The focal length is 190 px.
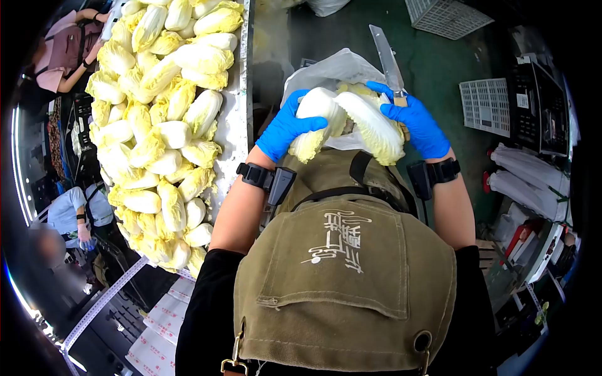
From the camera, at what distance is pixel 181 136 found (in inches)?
16.62

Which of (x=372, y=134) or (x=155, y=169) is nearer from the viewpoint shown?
(x=372, y=134)

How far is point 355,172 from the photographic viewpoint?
33.4 centimetres

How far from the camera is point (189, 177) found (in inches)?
20.05

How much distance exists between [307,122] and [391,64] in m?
0.170

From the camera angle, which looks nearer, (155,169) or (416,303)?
(416,303)

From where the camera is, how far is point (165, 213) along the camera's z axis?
19.71 inches

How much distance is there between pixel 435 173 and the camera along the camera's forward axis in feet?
0.858

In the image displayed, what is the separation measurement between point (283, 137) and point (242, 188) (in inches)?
4.35

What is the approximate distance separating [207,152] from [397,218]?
463 millimetres

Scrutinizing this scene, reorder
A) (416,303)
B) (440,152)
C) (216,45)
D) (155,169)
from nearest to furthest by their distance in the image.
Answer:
(416,303)
(440,152)
(216,45)
(155,169)

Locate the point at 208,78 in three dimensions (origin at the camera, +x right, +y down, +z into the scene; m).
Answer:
(-0.212, -0.283, 0.402)

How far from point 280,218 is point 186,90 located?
440mm

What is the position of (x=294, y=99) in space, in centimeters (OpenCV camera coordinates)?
(0.4, -16.0, 31.9)

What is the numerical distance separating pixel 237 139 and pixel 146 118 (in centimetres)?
29.7

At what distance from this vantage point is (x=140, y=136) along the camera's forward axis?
0.413 metres

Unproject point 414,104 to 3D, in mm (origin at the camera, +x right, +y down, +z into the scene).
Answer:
(207, -142, 253)

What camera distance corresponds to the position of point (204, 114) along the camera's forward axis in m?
0.443

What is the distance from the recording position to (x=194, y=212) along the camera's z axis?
1.873 feet

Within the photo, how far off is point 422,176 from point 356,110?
0.158 metres

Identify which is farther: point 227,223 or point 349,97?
point 227,223

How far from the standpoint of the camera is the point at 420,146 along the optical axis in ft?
0.893

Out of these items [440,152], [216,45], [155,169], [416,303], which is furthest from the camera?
[155,169]
